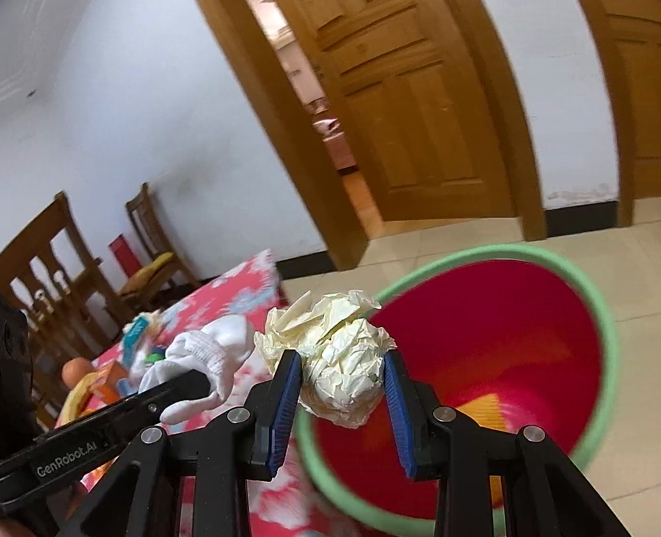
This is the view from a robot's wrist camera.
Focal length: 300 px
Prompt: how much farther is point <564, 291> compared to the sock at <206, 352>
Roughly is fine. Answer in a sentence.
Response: The gap is 27 mm.

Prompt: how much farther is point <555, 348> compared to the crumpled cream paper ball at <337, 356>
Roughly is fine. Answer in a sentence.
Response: The gap is 103 mm.

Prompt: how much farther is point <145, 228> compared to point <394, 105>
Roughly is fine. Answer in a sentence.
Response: The gap is 503 mm.

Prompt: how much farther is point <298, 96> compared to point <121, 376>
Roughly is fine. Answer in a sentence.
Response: The gap is 900 mm.

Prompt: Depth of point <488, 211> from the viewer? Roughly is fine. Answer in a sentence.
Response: The camera is 1249 mm from point <488, 211>.

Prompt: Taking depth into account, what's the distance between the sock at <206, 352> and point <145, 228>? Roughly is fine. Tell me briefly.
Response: Around 1981 mm, point to point.

